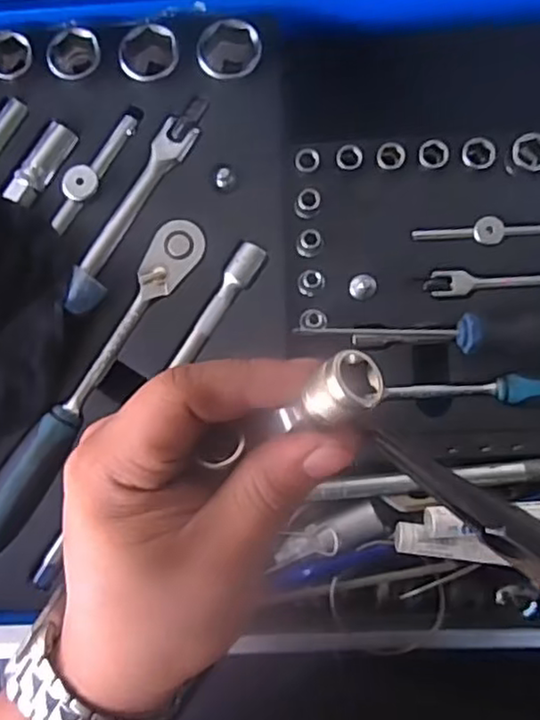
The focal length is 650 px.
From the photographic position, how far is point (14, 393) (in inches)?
15.39

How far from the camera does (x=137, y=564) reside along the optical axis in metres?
0.195

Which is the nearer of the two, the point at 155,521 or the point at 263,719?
the point at 155,521

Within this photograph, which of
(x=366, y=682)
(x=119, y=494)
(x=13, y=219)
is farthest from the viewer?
(x=13, y=219)

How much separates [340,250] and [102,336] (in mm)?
161

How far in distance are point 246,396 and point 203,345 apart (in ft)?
0.704

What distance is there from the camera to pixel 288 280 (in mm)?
413

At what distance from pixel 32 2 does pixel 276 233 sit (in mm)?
223

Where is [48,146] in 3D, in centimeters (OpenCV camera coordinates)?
(-14.7, -14.0, 41.7)

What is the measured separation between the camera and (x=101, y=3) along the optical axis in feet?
1.369

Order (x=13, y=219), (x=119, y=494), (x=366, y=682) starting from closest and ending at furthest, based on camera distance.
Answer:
(x=119, y=494)
(x=366, y=682)
(x=13, y=219)

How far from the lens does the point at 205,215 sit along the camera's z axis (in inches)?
16.47

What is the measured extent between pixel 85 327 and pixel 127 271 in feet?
0.145

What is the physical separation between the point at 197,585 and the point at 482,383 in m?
0.267

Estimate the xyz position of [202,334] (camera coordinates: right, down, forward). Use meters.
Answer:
(-0.044, -0.016, 0.411)

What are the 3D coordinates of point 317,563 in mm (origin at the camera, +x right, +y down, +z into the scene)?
(24, 107, 349)

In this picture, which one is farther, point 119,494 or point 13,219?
point 13,219

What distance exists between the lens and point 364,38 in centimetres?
42.6

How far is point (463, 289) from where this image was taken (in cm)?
41.7

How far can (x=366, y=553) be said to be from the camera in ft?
1.157

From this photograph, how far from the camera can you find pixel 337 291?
0.416m

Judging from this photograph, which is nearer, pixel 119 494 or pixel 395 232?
pixel 119 494

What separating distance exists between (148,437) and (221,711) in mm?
268
